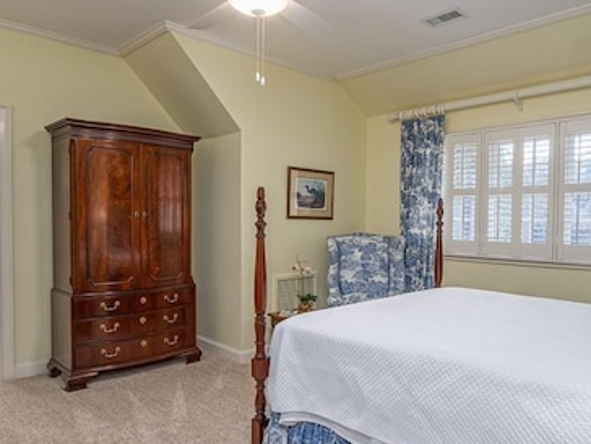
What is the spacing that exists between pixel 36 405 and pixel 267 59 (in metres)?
3.27

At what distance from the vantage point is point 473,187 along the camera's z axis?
4.63 m

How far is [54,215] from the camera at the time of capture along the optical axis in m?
4.07

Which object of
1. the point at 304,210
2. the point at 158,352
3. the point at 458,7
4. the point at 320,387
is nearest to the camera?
the point at 320,387

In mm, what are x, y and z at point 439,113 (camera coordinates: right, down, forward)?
(1381, -1039, 4745)

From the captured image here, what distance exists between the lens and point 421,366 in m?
1.68

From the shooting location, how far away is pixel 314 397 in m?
2.00

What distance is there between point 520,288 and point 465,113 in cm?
170

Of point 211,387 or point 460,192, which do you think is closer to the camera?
point 211,387

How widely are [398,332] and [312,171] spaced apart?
3095 mm

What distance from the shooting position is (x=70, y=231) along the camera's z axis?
3759 mm

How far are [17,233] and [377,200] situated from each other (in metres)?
3.40

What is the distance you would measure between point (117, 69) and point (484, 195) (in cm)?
347

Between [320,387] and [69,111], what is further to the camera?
[69,111]

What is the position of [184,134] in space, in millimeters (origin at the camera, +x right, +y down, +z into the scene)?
(-1021, -807, 4676)

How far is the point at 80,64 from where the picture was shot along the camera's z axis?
13.8 feet

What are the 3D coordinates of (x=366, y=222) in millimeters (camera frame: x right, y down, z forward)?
(794, 3, 5525)

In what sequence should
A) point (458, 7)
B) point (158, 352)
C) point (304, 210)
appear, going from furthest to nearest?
point (304, 210) > point (158, 352) > point (458, 7)

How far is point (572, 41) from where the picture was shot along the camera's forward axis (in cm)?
360

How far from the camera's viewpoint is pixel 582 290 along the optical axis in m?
3.91

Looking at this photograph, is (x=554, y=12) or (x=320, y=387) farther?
(x=554, y=12)

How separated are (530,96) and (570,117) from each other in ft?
1.24

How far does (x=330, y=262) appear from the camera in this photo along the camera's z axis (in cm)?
481
